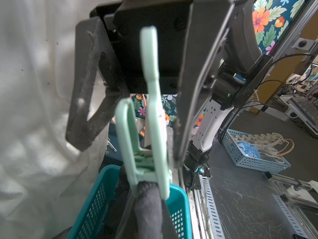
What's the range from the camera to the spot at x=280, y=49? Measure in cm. 65.2 centimeters
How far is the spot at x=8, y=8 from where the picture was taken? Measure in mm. 151 millimeters
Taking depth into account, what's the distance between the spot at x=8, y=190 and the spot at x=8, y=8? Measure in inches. 11.4 inches
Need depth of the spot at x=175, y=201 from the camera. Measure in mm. 415 millimeters
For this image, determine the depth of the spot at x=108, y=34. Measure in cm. 9.6 centimeters
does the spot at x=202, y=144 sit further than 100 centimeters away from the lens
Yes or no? no
